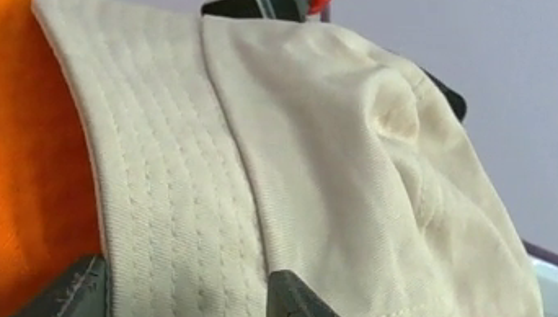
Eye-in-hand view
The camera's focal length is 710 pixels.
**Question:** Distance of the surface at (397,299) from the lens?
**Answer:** 17.7 centimeters

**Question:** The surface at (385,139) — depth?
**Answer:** 21.4 centimeters

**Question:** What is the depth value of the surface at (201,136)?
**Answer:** 17.2 centimeters

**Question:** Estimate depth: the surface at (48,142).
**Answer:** 16.4 centimeters

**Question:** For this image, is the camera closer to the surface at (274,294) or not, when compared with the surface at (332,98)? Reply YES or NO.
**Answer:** YES

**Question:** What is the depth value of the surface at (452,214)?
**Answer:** 22.3 centimeters

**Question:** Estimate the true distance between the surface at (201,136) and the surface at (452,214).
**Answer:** 9.1 centimeters

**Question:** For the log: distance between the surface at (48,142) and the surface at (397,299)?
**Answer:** 9.3 centimeters

